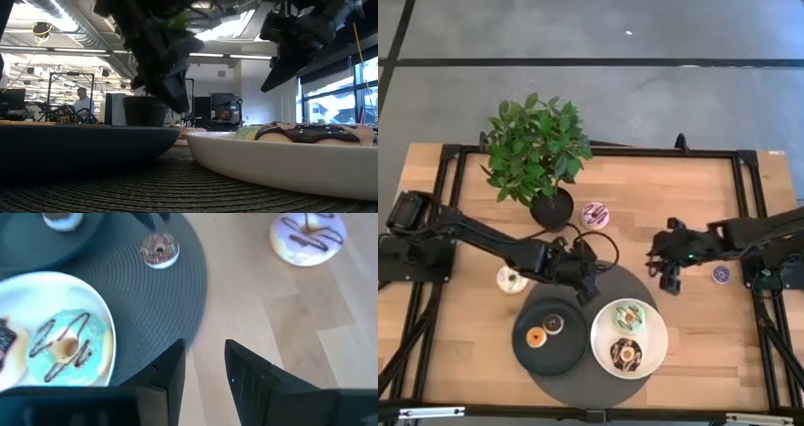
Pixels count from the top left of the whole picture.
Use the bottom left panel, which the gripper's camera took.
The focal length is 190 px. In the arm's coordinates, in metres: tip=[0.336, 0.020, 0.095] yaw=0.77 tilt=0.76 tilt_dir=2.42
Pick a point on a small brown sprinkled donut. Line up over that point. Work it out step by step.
Small brown sprinkled donut: at (158, 249)
Spot straight below the gripper: (205, 374)
Gap right in the image ≈ -0.056 m
Gap up in the image ≈ 0.152 m
Image right, in the arm's axes = (cos(yaw), sin(yaw)) = (cos(0.77), sin(0.77)) = (0.718, 0.696)
Image up, in the arm's axes = (-sin(yaw), cos(yaw)) = (-0.696, 0.718)
Move = gap right * image right + gap up * image up = -0.056 * (0.718, 0.696) + 0.152 * (-0.696, 0.718) = (-0.146, 0.070) m
Goal = tip + move = (0.336, 0.020) + (-0.146, 0.070) = (0.190, 0.090) m
Length of the move = sqrt((-0.146)^2 + 0.070^2) = 0.162 m
Already lined up (within 0.02 m)? 0.162 >= 0.02, so no
